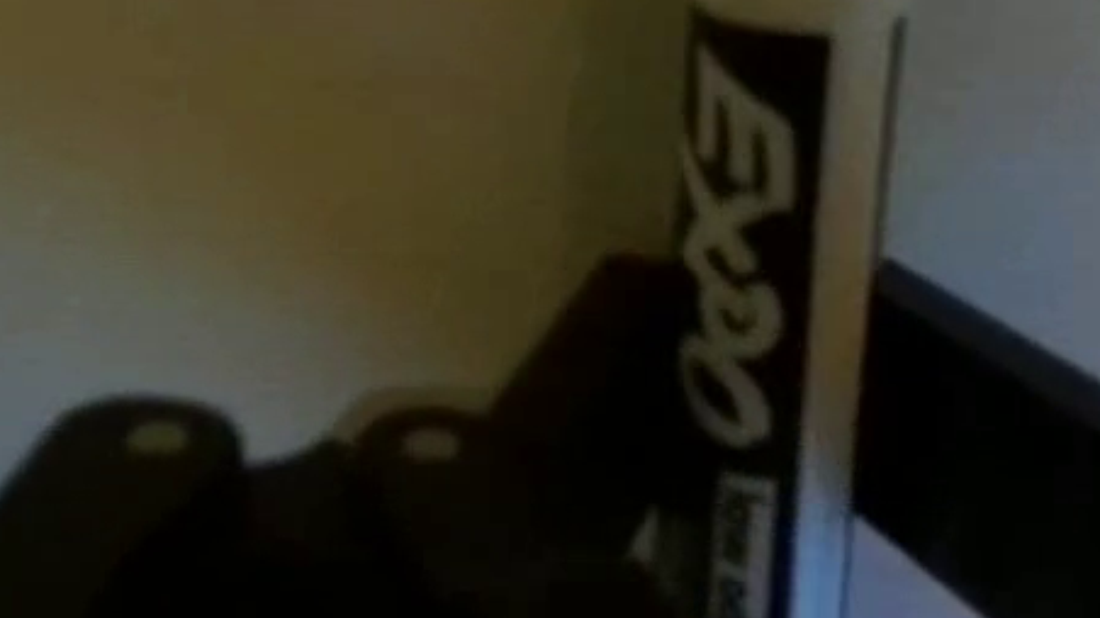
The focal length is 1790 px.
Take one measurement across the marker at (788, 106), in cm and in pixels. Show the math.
True size ≈ 1.6 cm
Edge pixels: (686, 95), (891, 118)
Size in pixels = sqrt((891 - 686)^2 + (118 - 95)^2) = 206 px
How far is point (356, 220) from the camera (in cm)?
16.2
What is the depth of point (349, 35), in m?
0.15
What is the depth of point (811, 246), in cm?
14.0
